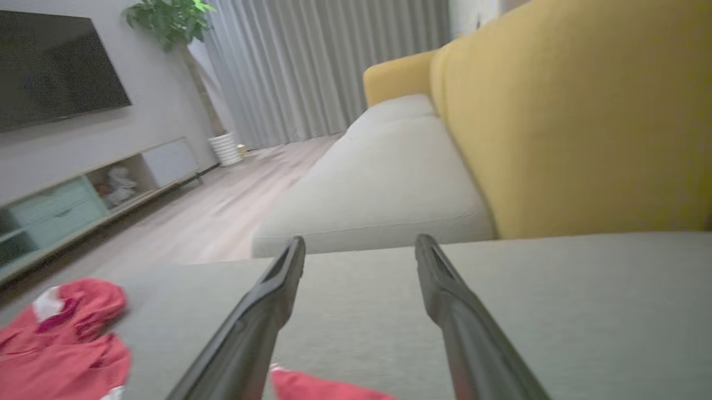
Operator: checking depth order, pixel (433, 208) or pixel (163, 161) nearer the camera?
Robot: pixel (433, 208)
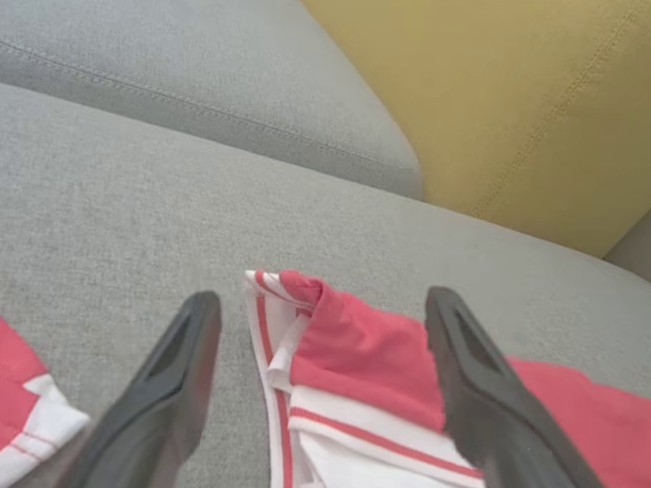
Operator: checking depth order, pixel (119, 425) or pixel (257, 41) nearer the camera?
Robot: pixel (119, 425)
